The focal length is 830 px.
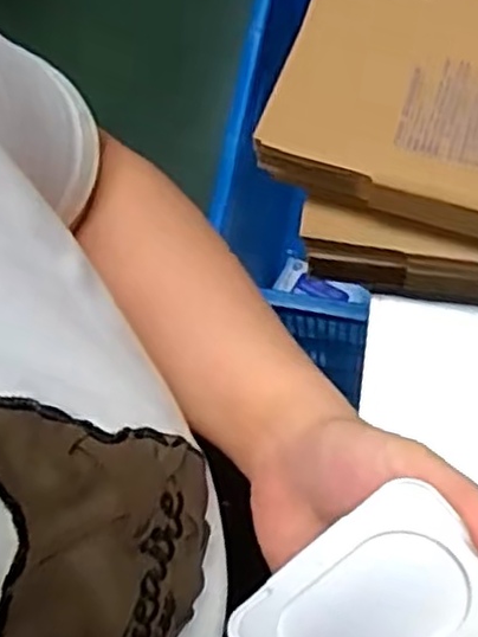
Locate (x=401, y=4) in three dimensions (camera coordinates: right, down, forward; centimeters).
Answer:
(8.0, -15.2, 41.5)

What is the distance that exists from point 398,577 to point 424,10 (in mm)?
272

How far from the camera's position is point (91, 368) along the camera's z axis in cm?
28.9

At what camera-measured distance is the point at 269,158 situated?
41.2 cm

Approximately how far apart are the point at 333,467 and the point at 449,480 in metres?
0.046

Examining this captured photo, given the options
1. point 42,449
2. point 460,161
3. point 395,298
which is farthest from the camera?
point 395,298

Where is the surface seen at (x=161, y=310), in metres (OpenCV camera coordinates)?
(-0.034, -0.003, 0.384)

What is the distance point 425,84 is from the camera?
39.7 centimetres

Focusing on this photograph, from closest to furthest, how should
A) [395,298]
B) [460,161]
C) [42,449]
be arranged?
[42,449]
[460,161]
[395,298]

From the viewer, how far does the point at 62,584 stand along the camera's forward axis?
0.261 metres

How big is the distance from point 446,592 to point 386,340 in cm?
20.0

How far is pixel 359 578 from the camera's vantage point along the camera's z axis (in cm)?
31.2

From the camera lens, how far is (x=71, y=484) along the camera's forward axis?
0.866 feet

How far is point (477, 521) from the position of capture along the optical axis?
0.940ft

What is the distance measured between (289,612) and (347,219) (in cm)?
19.9

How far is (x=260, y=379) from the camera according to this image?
361 mm

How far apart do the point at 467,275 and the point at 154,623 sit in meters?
0.240

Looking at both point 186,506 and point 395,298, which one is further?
point 395,298

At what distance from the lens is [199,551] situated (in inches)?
12.23

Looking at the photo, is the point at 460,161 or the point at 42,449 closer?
the point at 42,449

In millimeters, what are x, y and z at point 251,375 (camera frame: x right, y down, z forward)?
(6, 26, 364)

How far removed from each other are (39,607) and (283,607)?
4.26 inches

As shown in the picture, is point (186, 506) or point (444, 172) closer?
point (186, 506)
